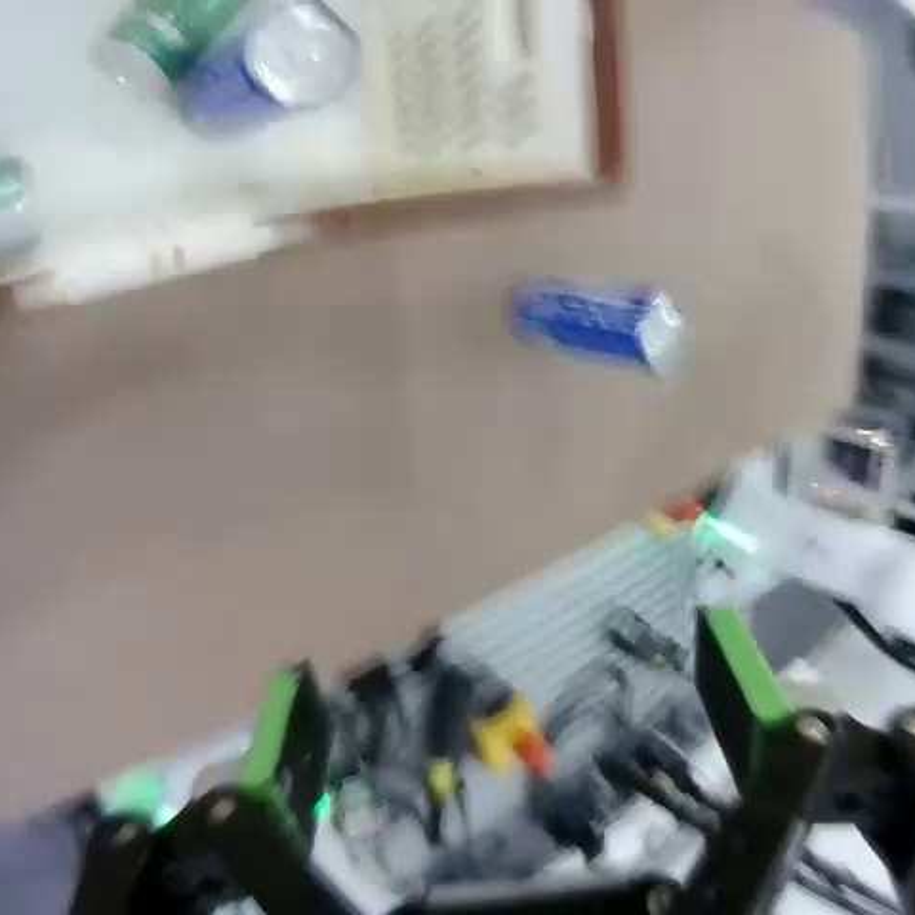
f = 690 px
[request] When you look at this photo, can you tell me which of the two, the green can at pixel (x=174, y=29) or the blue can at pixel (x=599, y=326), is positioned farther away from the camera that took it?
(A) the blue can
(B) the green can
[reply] A
